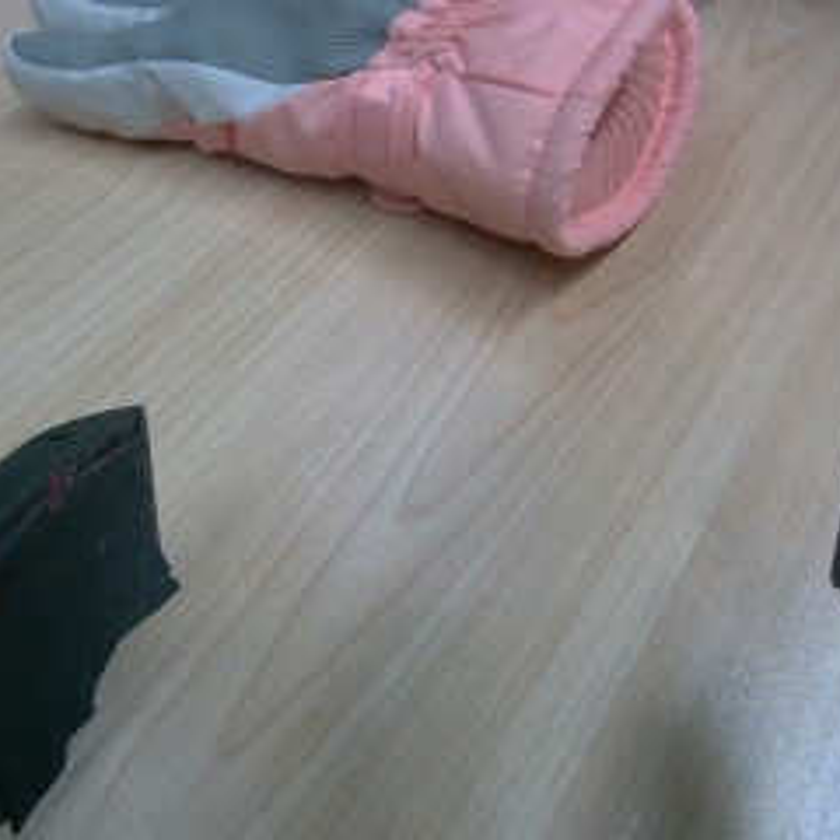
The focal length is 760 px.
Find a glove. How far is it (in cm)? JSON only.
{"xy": [502, 110], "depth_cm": 16.0}
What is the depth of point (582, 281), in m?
0.177
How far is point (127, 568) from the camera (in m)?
0.085
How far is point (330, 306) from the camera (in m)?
0.176
